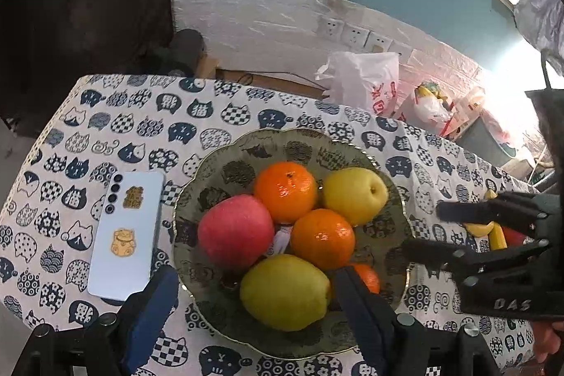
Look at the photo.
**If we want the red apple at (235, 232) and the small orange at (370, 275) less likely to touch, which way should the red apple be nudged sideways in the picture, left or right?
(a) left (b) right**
a

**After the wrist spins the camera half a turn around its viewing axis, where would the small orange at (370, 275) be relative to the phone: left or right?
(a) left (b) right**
a

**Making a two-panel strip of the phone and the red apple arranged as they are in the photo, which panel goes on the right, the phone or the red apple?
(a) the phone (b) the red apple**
b

